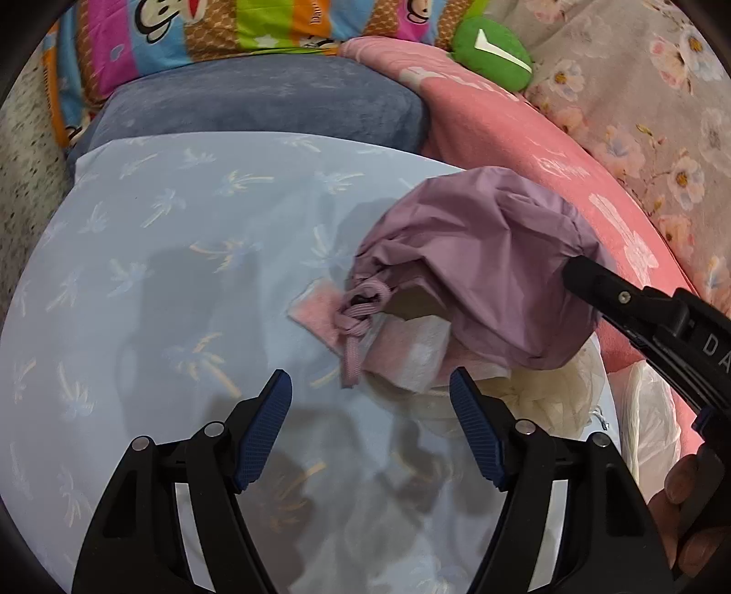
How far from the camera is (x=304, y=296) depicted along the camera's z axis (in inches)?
7.30

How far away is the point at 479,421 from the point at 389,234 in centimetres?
11.5

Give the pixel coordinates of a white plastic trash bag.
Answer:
[649, 434]

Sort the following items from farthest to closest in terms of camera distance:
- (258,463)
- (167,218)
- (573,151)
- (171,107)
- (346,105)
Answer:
(573,151) → (346,105) → (171,107) → (167,218) → (258,463)

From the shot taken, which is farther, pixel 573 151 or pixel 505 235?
pixel 573 151

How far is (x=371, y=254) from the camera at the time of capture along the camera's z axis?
0.513 ft

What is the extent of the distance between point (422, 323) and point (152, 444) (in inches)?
5.14

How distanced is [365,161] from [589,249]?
252mm

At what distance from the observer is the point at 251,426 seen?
75 mm

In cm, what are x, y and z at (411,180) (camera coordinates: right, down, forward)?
(4.4, -13.2, 29.3)

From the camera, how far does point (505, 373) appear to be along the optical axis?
0.479ft

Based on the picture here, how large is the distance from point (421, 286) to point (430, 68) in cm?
72.4

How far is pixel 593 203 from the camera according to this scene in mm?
369

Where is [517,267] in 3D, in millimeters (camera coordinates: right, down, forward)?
(77, -17, 133)

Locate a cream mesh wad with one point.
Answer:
(548, 402)

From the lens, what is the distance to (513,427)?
7.2 cm

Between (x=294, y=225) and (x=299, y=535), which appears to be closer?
(x=299, y=535)

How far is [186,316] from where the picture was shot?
0.518 ft

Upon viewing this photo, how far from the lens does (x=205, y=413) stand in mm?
133

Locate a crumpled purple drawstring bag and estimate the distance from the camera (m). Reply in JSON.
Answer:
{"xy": [484, 270], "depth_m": 0.138}
